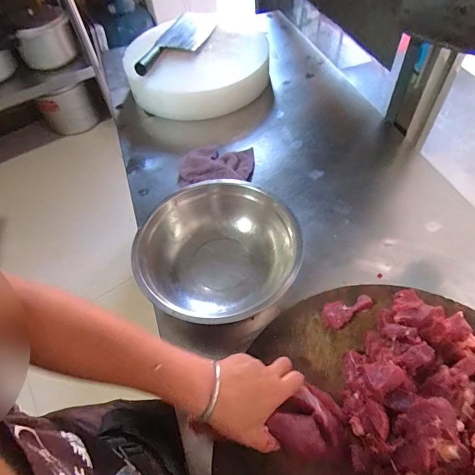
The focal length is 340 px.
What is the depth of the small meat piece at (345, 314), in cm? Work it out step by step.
Endpoints: (321, 316), (373, 304)
True size ≈ 7.4 cm
Apparent size = √((373 − 321)² + (316 − 304)²) = 53 px
Depth = focal length × true size / apparent size = 340 × 7.4 / 53 = 47.5 cm
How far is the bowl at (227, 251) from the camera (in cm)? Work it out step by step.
Endpoints: (130, 251), (303, 251)
True size ≈ 28.1 cm
Apparent size = 303 − 130 = 173 px
Depth = focal length × true size / apparent size = 340 × 28.1 / 173 = 55.2 cm
